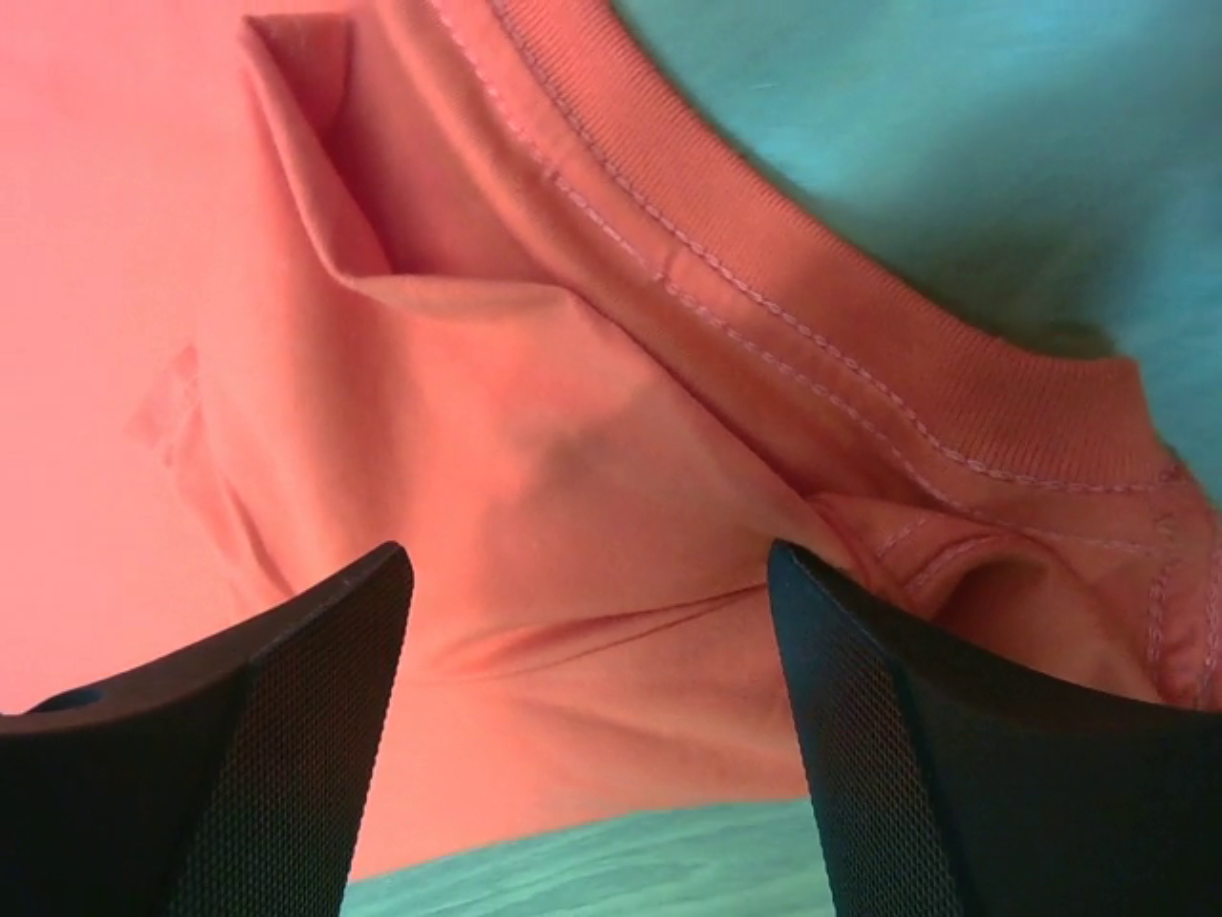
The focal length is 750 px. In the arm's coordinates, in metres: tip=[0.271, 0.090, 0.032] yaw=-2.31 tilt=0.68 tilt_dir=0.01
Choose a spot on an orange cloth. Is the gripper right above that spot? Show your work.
Orange cloth: pixel (520, 335)
Spot straight below the gripper: (614, 536)
Offset right in the image ~ -0.021 m
Offset up in the image ~ 0.041 m
Image right, in the arm's axes = (cos(yaw), sin(yaw)) = (cos(-2.31), sin(-2.31)) = (-0.674, -0.739)
Image up, in the arm's axes = (-sin(yaw), cos(yaw)) = (0.739, -0.674)
Move = offset right * image right + offset up * image up = -0.021 * (-0.674, -0.739) + 0.041 * (0.739, -0.674) = (0.044, -0.012) m
New position = tip + move = (0.271, 0.090) + (0.044, -0.012) = (0.315, 0.078) m
Distance to move = sqrt(0.044**2 + (-0.012)**2) = 0.046 m
Lined up (within 0.02 m)? 0.046 >= 0.02, so no
